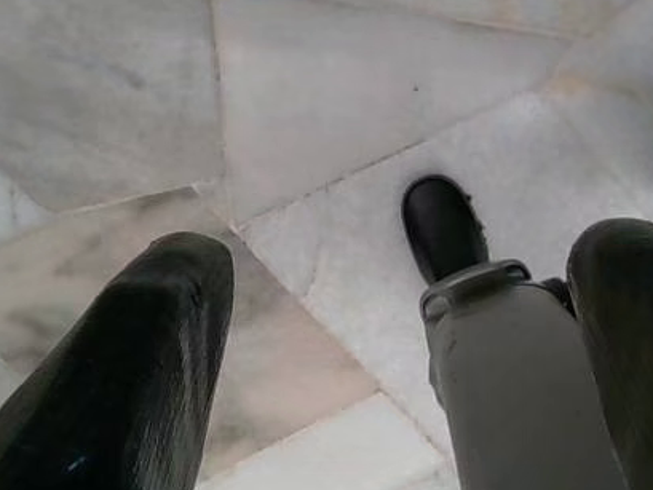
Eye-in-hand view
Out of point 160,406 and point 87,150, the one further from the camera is point 87,150.
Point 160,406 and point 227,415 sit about 69.3 centimeters from each other.
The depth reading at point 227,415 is 73.2 centimeters.
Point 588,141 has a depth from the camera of 60.9 centimeters.
